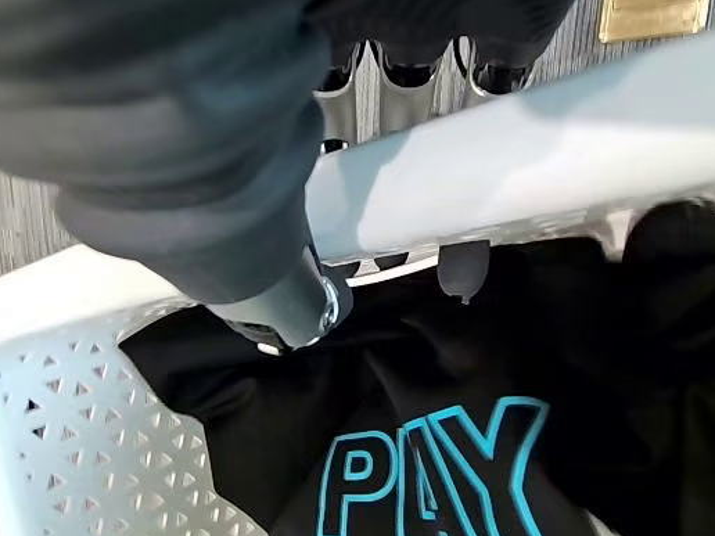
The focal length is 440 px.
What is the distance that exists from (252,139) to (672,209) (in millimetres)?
143

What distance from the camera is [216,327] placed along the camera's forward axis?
7.21 inches

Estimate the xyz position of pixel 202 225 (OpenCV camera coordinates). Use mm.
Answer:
(-19, -5, 53)

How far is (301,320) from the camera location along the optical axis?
88 mm

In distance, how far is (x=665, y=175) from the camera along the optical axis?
0.070 meters

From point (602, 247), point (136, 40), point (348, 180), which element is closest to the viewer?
point (136, 40)

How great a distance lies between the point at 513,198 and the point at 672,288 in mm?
100

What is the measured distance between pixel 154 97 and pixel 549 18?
6.3 cm

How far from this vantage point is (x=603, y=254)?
155mm

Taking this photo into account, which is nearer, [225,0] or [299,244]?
[225,0]

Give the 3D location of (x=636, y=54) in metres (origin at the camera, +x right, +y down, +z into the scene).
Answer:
(0.043, -0.033, 0.067)

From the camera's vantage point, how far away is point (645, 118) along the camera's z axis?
0.068 m

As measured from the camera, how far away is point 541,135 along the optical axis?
0.073 metres

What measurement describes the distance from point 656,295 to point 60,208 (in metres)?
0.164

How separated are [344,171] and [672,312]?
12.4 centimetres

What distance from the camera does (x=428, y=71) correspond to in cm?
10.3

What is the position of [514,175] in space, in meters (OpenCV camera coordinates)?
(0.028, -0.016, 0.076)

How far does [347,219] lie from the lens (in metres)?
0.089

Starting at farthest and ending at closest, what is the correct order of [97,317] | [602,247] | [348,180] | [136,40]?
[602,247]
[97,317]
[348,180]
[136,40]

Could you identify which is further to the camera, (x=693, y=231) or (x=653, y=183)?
(x=693, y=231)

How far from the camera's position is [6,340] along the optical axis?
0.134 meters

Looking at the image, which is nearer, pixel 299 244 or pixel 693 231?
pixel 299 244

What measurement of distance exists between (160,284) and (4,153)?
6.4 cm
